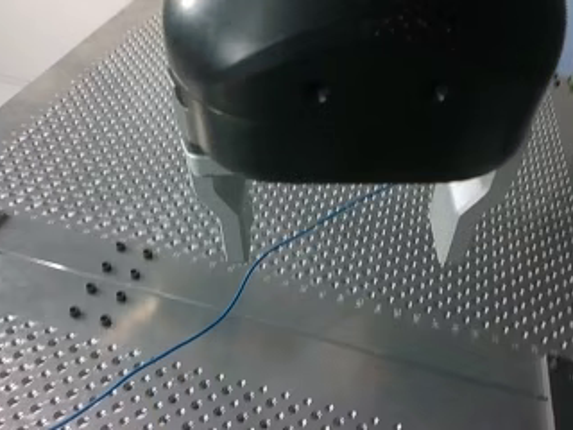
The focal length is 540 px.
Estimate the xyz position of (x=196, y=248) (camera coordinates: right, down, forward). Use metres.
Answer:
(-0.097, 0.036, 0.588)

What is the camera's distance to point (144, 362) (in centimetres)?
48.0

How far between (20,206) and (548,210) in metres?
0.641

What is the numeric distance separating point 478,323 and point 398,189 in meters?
0.216

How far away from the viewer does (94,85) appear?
0.799m

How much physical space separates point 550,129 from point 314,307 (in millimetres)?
548

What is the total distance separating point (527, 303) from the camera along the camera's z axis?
580 millimetres

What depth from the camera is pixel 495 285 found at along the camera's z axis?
0.595 m

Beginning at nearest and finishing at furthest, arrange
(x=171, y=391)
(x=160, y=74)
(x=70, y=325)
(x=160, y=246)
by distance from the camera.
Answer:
(x=171, y=391) < (x=70, y=325) < (x=160, y=246) < (x=160, y=74)

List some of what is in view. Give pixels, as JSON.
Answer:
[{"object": "blue cable", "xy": [239, 291]}]

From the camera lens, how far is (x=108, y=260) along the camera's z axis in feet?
1.843

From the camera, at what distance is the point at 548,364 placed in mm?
519

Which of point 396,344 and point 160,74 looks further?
point 160,74

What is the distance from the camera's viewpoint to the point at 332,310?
54.5 centimetres

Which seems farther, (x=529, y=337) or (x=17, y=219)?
(x=17, y=219)

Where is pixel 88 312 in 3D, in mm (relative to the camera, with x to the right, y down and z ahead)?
(-185, 91, 513)

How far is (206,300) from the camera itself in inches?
21.18

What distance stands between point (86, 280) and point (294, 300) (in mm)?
205
